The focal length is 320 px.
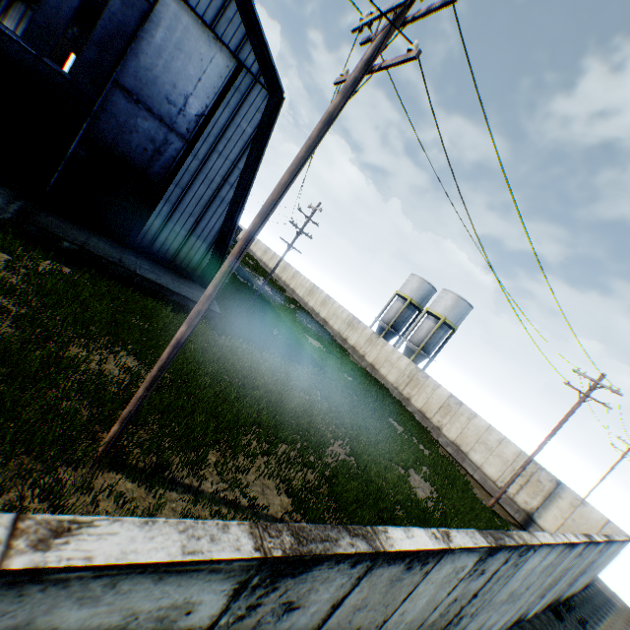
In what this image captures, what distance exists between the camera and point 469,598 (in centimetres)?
480

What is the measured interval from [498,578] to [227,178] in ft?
60.0

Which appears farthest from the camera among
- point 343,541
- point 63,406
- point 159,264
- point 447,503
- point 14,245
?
point 159,264

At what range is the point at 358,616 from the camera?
2979 millimetres

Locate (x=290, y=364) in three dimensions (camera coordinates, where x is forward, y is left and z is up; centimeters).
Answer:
(1791, 137, -283)

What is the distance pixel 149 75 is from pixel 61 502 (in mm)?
16529

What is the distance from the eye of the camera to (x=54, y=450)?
198 inches

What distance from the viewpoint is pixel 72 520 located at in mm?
1375

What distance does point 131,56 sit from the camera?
13.4m

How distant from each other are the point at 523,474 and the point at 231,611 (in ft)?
81.2

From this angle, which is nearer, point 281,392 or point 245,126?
point 281,392

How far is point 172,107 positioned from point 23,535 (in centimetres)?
1794

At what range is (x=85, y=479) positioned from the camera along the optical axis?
17.0ft

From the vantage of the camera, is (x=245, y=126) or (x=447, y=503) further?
(x=245, y=126)

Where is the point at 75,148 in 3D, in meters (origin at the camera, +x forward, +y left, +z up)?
(13.82, 10.52, 7.32)

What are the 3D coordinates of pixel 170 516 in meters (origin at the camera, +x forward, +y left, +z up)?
(5.94, 2.72, -3.80)

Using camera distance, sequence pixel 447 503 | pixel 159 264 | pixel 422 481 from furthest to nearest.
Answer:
1. pixel 159 264
2. pixel 422 481
3. pixel 447 503

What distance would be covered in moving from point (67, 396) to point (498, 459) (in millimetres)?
24801

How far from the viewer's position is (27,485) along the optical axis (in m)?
4.90

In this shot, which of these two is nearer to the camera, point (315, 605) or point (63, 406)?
point (315, 605)

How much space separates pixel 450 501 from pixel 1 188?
2312 cm

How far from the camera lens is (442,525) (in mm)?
11938

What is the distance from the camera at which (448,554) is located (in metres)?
3.38
